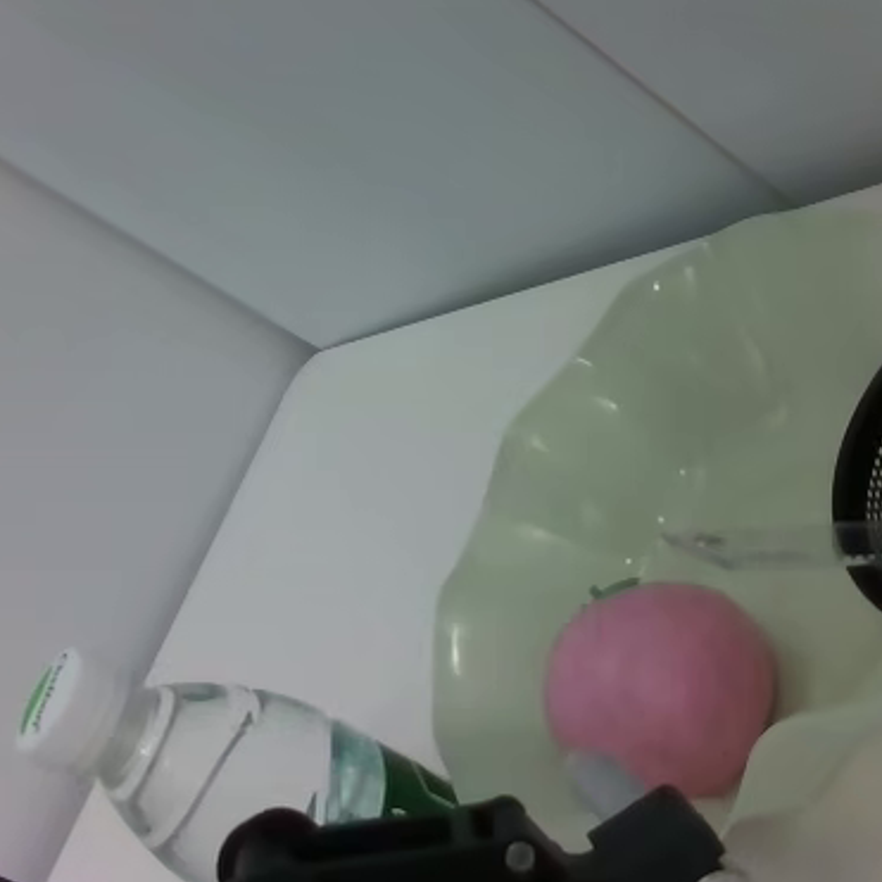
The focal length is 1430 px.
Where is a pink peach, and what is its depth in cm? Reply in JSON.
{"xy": [657, 683], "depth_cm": 39.6}
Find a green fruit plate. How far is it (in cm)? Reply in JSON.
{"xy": [704, 367], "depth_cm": 49.5}
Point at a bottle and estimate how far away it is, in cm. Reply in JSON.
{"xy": [205, 759], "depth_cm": 40.2}
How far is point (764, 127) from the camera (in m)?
0.549
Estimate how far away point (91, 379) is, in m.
0.861
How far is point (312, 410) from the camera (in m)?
0.867
